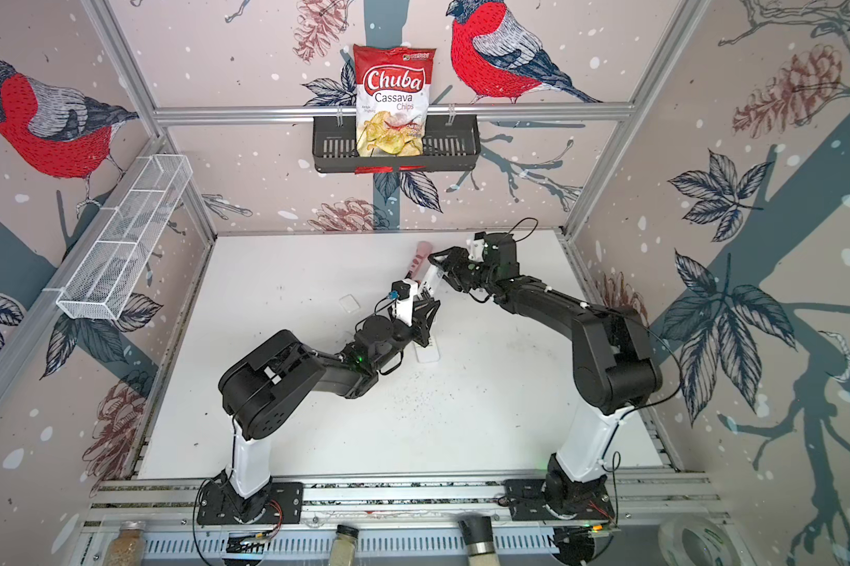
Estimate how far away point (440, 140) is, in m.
0.97
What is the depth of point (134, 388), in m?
0.89
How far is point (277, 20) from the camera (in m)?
0.82
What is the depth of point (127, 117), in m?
0.89
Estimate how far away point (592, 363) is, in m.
0.52
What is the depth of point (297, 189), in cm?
114.7
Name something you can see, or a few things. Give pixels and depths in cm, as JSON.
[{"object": "slim seed bottle", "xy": [342, 554], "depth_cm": 66.4}, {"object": "Chuba cassava chips bag", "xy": [393, 83], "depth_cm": 83.9}, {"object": "clear tape roll", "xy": [705, 552], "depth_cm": 70.2}, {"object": "glass jar of grains", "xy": [125, 556], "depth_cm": 65.8}, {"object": "white wire mesh shelf", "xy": [154, 186], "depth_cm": 91.3}]
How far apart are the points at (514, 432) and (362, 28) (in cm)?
96.0
